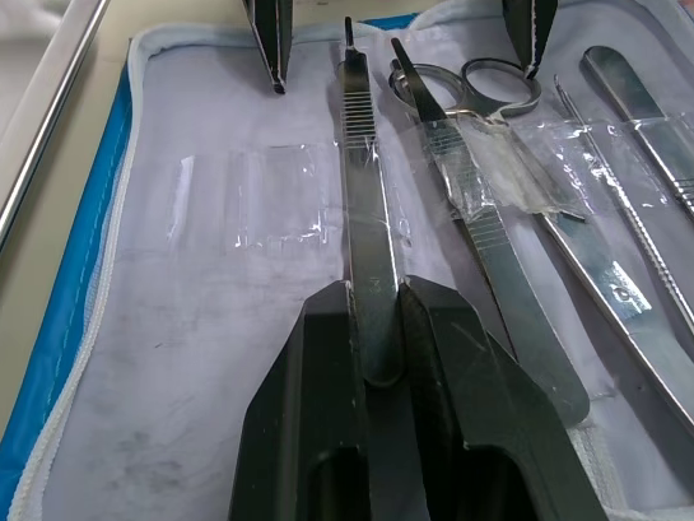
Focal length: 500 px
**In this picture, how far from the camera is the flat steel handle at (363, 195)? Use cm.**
Roughly 12 cm.

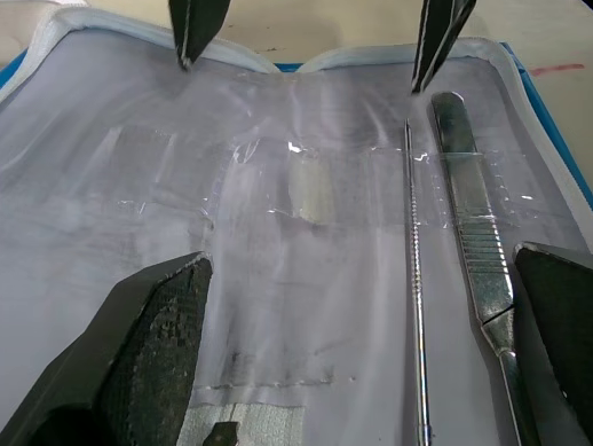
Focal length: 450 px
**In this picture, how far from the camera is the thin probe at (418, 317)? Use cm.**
Roughly 9 cm.

